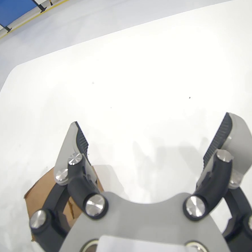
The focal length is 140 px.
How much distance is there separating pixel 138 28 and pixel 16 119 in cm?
48.7

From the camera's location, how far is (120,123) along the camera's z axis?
0.292 m

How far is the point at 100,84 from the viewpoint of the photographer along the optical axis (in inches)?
14.06

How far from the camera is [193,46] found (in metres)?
0.268

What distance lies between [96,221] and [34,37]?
337.5cm

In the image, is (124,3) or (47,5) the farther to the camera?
(47,5)

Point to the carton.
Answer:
(43, 189)

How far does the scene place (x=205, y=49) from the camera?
0.829ft

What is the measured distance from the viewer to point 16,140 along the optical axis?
439 mm

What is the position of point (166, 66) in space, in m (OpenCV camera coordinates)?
(0.093, -0.131, 0.283)

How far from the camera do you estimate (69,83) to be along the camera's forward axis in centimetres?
41.8

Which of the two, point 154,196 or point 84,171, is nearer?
point 84,171

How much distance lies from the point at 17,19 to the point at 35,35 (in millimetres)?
1769

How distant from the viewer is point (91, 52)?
1.369 feet

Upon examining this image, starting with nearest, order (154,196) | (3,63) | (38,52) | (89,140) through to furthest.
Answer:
1. (154,196)
2. (89,140)
3. (38,52)
4. (3,63)

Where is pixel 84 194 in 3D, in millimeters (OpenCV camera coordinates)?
(-19, 32, 68)

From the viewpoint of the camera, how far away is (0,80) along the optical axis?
7.936ft

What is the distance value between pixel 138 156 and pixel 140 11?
1.856 metres
